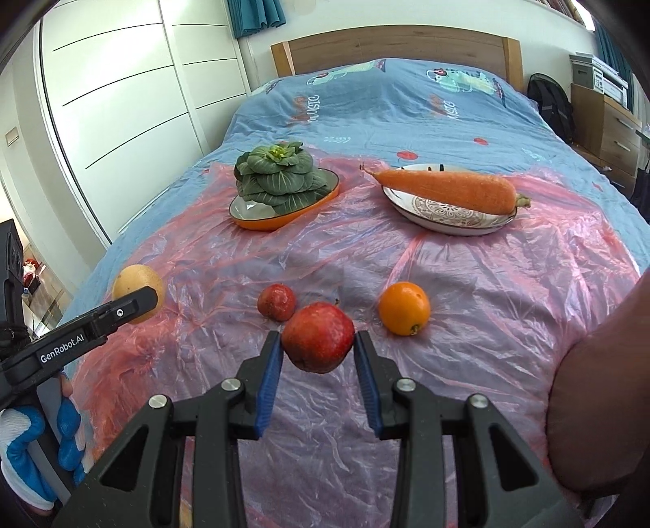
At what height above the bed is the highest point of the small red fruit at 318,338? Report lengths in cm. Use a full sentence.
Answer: The top of the small red fruit at 318,338 is 7.7 centimeters above the bed.
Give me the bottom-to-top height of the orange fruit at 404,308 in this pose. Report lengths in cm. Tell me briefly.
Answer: The orange fruit at 404,308 rises 2.2 centimeters from the bed.
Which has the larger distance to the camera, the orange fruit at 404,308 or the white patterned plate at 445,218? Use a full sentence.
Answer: Between the orange fruit at 404,308 and the white patterned plate at 445,218, the greater distance from the camera belongs to the white patterned plate.
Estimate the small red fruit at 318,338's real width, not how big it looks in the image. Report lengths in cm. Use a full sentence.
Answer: For the small red fruit at 318,338, the width is 3.4 centimeters.
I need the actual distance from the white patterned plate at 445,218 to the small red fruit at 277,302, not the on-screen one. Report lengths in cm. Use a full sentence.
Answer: Going straight from the white patterned plate at 445,218 to the small red fruit at 277,302 covers 21.6 centimeters.
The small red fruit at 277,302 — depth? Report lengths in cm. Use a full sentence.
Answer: The z-distance from the camera to the small red fruit at 277,302 is 21.1 centimeters.
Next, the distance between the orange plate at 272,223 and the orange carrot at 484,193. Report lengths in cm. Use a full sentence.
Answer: A string stretched from the orange plate at 272,223 to the orange carrot at 484,193 would measure 26.5 centimeters.
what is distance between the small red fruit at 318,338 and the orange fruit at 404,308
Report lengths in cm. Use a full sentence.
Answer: The distance separating the small red fruit at 318,338 and the orange fruit at 404,308 is roughly 9.1 centimeters.
